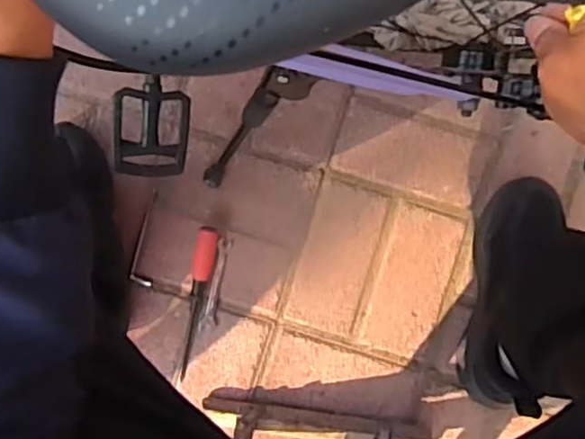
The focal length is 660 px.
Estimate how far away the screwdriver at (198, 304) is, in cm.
85.2
